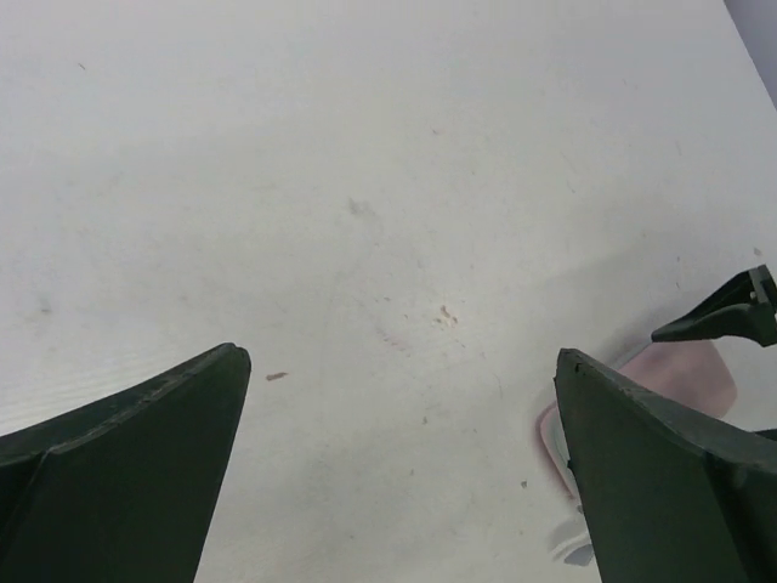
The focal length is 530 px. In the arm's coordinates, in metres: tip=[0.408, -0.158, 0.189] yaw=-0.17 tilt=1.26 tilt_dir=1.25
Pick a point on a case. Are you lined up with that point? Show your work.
Case: pixel (693, 374)
Spot straight below the gripper: (270, 419)
Offset right in the image ≈ 0.346 m
Offset up in the image ≈ 0.056 m
Image right, in the arm's axes = (cos(yaw), sin(yaw)) = (cos(-0.17), sin(-0.17)) = (0.986, -0.169)
Image up, in the arm's axes = (-sin(yaw), cos(yaw)) = (0.169, 0.986)
Move = offset right · image right + offset up · image up = 0.346 · (0.986, -0.169) + 0.056 · (0.169, 0.986) = (0.351, -0.003) m
Target = tip + move = (0.408, -0.158) + (0.351, -0.003) = (0.759, -0.161) m
Length of the move = √(0.351² + (-0.003)²) = 0.351 m
Lined up (within 0.02 m)? 0.351 ≥ 0.02, so no
